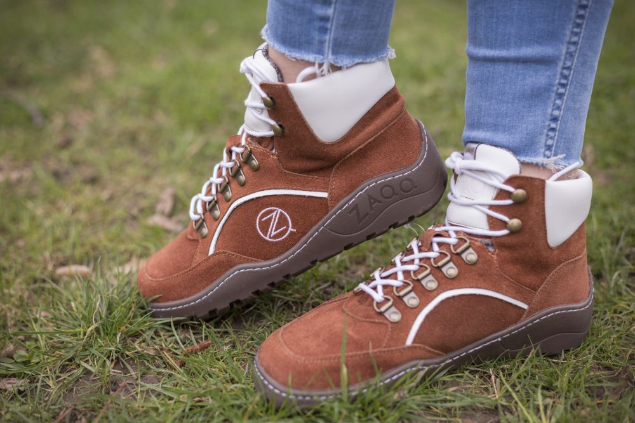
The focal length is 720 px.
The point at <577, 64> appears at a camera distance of 52.0 centimetres.
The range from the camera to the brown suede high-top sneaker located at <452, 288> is 54.7 centimetres.
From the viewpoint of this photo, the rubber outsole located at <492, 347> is 56.3 centimetres away.
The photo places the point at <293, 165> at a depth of 58.9 centimetres.
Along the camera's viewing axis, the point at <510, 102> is 53.5 centimetres out.
